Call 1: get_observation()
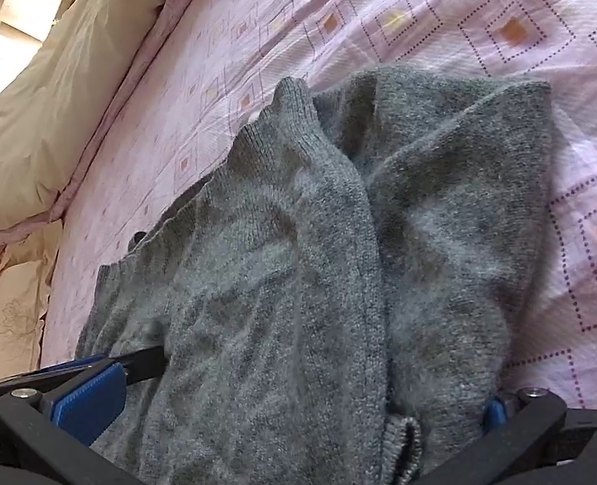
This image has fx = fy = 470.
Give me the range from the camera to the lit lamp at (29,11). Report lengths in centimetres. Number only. 152.8
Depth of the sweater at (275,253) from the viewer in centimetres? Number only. 20.0
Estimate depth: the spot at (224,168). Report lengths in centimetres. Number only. 26.0
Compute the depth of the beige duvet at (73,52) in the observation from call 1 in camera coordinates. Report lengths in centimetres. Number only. 66.7
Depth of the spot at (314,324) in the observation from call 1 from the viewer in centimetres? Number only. 15.1
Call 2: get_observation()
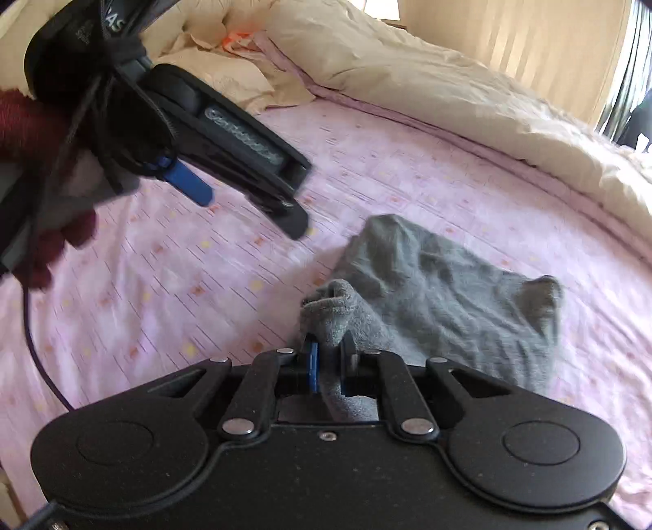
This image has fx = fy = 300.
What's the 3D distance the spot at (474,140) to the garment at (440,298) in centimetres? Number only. 45.5
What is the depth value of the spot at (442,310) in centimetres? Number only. 22.6
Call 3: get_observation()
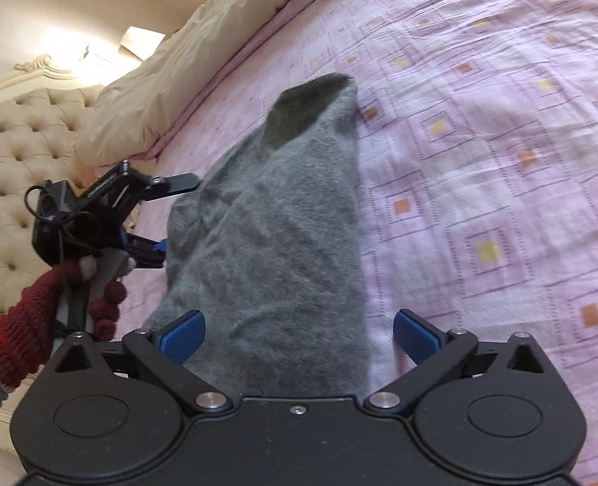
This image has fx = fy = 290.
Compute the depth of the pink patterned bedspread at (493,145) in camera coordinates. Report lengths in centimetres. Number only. 13.5
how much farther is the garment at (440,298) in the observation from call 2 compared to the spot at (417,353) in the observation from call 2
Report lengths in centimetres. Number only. 4.7
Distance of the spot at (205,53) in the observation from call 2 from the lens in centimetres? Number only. 58.2
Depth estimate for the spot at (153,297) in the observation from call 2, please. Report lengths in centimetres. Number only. 26.0
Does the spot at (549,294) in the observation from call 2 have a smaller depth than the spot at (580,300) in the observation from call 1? No.
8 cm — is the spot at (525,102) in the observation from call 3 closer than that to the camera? No.
